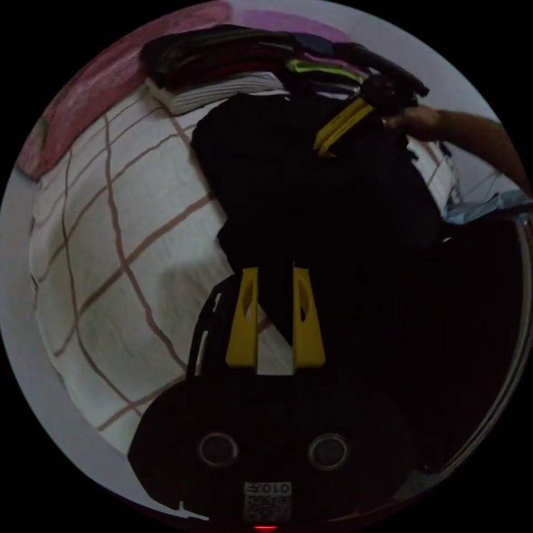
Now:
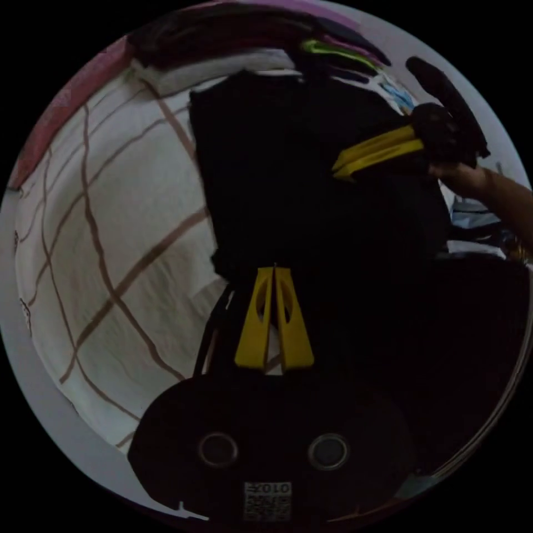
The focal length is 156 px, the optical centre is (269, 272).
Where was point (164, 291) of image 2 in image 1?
[169, 261]
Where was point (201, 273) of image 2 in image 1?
[201, 246]
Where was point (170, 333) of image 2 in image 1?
[170, 300]
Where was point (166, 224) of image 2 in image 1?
[176, 209]
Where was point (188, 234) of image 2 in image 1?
[193, 216]
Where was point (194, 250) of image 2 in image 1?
[197, 228]
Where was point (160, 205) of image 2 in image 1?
[172, 195]
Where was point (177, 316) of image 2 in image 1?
[178, 283]
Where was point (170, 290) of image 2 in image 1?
[174, 260]
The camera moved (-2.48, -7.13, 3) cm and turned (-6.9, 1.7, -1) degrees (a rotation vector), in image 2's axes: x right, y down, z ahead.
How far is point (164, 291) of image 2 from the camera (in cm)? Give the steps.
Same point in image 1: (169, 261)
Lens distortion: too large to triangulate
Estimated depth ≈ 18.1 cm
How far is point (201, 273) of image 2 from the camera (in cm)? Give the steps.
Same point in image 1: (201, 246)
Lens distortion: small
Without the rotation = (201, 246) rotated by (6.9, -1.7, 1) degrees = (194, 224)
Parallax in y = 224 - 273 = -49 px
Pixels from centre = 224 - 272 = -48 px
Depth = (focal length · move down - pixels from centre · move ahead) / parallax = (156 · (-7.13) - (-48) · 3) / (-49) = (-1112.28 - (-144)) / (-49) = -968.28 / (-49) = 19.8 cm
